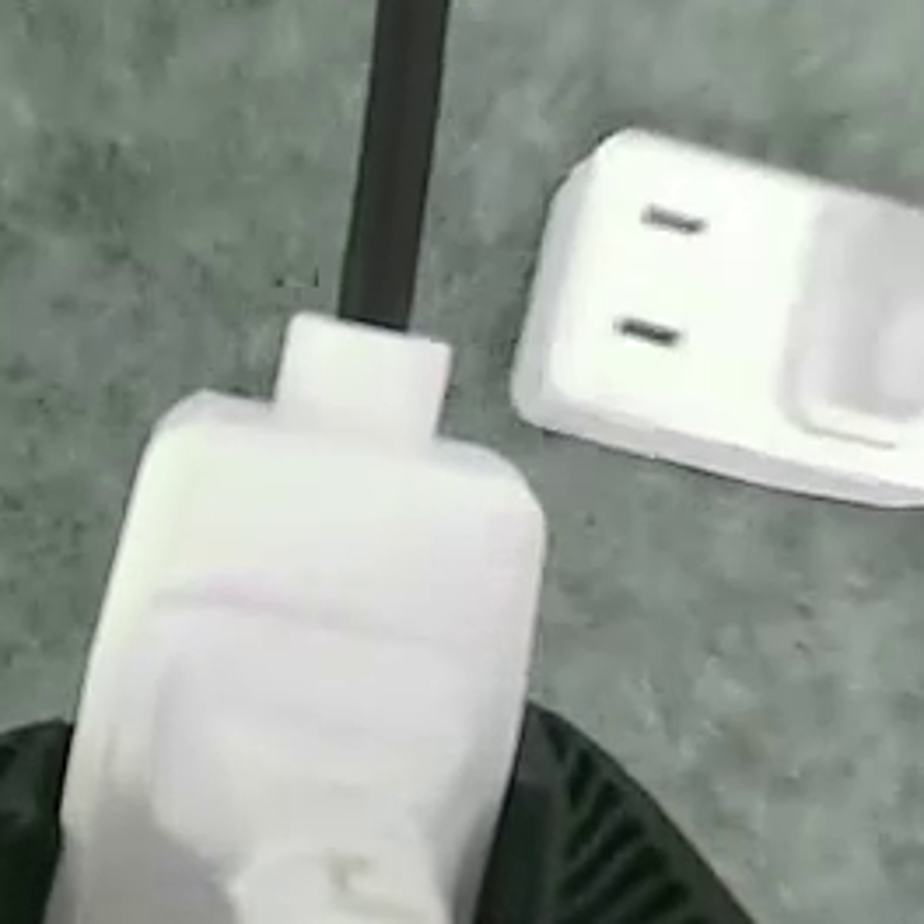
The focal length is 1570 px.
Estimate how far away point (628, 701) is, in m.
0.18
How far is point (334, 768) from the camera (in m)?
0.12
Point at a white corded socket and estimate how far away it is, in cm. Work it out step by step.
Location: (302, 596)
Edges: (86, 682), (507, 770)
Size in the image = √((507 - 86)² + (770 - 682)²) = 430 px
Real size ≈ 3.2 cm
Depth = focal length · real size / size in the image = 1570 · 3.2 / 430 = 11.7 cm
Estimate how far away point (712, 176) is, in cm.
16.3
